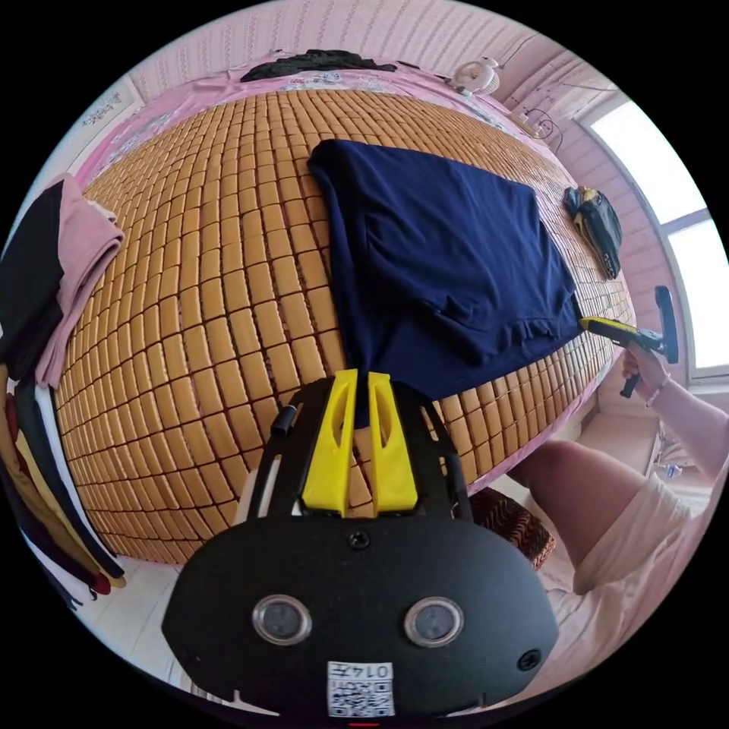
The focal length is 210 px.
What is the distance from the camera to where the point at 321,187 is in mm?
200

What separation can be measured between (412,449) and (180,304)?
242 millimetres

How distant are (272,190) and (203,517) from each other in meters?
0.38

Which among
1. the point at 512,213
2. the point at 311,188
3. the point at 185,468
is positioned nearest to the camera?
the point at 185,468

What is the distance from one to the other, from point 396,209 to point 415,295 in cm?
11.3

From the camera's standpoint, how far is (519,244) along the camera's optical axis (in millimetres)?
265

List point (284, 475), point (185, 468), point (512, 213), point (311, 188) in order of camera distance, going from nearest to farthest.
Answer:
point (284, 475)
point (185, 468)
point (311, 188)
point (512, 213)

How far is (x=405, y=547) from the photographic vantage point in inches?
1.71

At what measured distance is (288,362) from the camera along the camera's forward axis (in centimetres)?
18.4

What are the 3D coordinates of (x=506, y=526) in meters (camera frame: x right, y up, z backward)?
(0.261, -0.287, -0.282)

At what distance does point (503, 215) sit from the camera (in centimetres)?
26.4

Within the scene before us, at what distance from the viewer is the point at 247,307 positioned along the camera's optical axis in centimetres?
17.8

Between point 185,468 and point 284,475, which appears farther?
point 185,468

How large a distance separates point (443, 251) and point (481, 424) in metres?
0.21

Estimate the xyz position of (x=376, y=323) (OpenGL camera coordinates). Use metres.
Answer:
(0.010, 0.047, -0.203)

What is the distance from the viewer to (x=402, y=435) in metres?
0.08

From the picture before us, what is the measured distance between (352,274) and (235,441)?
19.4 centimetres

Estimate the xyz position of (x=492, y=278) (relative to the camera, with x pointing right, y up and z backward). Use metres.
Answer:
(0.167, 0.123, -0.238)

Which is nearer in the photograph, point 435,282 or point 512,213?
point 435,282

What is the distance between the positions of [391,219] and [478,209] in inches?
6.52

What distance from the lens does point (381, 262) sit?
7.83 inches

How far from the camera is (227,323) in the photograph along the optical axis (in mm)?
173
